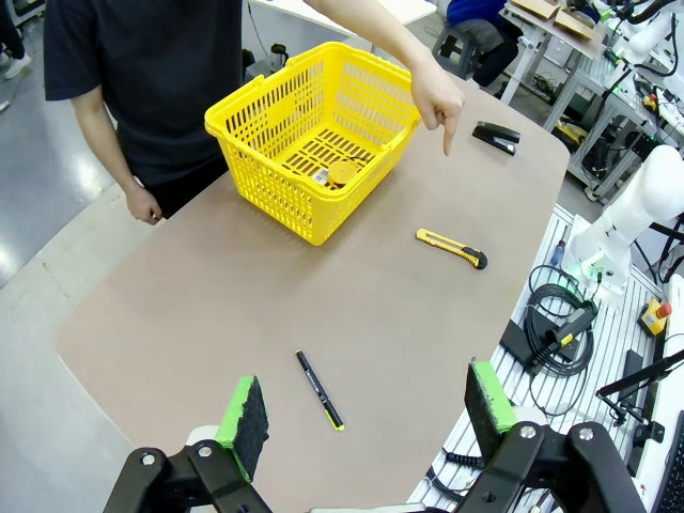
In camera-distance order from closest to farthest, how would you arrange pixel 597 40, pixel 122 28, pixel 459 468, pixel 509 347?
pixel 122 28 → pixel 459 468 → pixel 509 347 → pixel 597 40

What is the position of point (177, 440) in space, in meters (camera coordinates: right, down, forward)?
(-0.231, 0.258, 0.477)

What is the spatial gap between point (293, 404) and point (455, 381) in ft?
0.845

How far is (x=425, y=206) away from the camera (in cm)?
74.9

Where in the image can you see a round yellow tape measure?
(342, 172)

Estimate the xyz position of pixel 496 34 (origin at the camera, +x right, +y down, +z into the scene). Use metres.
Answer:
(0.974, -1.403, 1.995)

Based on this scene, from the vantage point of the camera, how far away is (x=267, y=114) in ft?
2.119

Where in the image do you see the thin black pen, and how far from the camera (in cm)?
[320, 391], 53.9 cm

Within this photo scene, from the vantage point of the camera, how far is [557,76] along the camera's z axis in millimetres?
2857

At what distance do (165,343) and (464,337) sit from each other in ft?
1.587

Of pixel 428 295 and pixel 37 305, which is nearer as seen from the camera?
pixel 428 295

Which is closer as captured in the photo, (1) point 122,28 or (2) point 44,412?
(1) point 122,28

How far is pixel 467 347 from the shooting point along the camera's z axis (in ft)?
2.007

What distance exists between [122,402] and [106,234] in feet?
4.578

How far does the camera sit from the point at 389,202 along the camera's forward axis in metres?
0.742

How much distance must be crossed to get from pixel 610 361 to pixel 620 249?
287 millimetres

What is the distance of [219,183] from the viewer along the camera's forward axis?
2.312ft

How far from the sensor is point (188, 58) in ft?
1.965

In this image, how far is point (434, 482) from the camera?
0.608m
